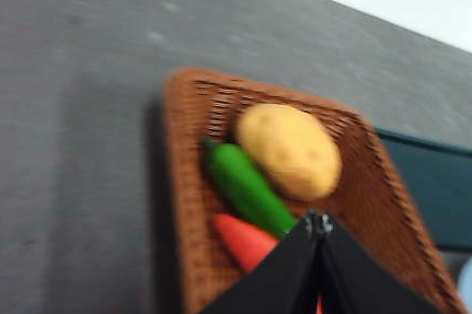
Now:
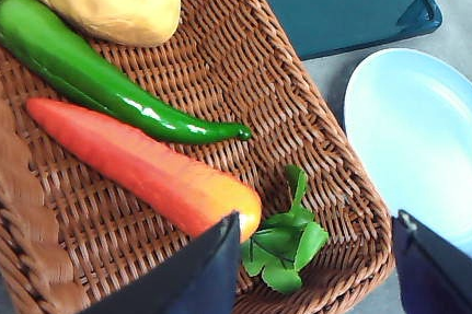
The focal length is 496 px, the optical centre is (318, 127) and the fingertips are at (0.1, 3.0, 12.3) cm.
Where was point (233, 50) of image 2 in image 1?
[371, 216]
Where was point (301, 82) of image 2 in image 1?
[425, 247]
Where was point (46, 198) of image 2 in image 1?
[214, 289]
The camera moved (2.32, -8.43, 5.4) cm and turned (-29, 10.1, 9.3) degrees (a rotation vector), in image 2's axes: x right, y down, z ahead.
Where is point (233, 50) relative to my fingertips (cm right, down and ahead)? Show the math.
Match in image 1: (371, 216)
Lens distortion: small
Corrected for the turn = (371, 216) rotated by (29, -10.1, -9.3) degrees = (275, -44)
Shift in y = -44 - 50 = -94 px
Pixels from centre = -44 - 127 = -171 px
Depth = (focal length · move down - pixels from centre · move ahead) / shift = (496 · (-8.43) - (-171) · 5.4) / (-94) = (-4181.28 - (-923.4)) / (-94) = -3257.88 / (-94) = 34.7 cm
Right of the camera = (x - centre x) · depth / focal length = (233 - 318) · 34.7 / 496 = -5.9 cm
Down from the camera = (y - centre y) · depth / focal length = (50 - 127) · 34.7 / 496 = -5.4 cm
From the fingertips = (right, down, depth) - fingertips = (-5.9, -5.4, 34.7) - (0.1, 3.0, 12.3) = (-6.0, -8.4, 22.4) cm
Between the fingers? no
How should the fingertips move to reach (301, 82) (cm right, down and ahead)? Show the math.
Match in image 1: (425, 247)
Lens distortion: small
Corrected for the turn = (425, 247) rotated by (29, -10.1, -9.3) degrees = (332, -21)
Shift in y = -21 - 82 = -103 px
Pixels from centre = -21 - 127 = -148 px
Depth = (focal length · move down - pixels from centre · move ahead) / shift = (496 · (-8.43) - (-148) · 5.4) / (-103) = (-4181.28 - (-799.2)) / (-103) = -3382.08 / (-103) = 32.8 cm
Right of the camera = (x - centre x) · depth / focal length = (301 - 318) · 32.8 / 496 = -1.1 cm
Down from the camera = (y - centre y) · depth / focal length = (82 - 127) · 32.8 / 496 = -3.0 cm
From the fingertips = (right, down, depth) - fingertips = (-1.1, -3.0, 32.8) - (0.1, 3.0, 12.3) = (-1.2, -6.0, 20.5) cm
Between the fingers? no
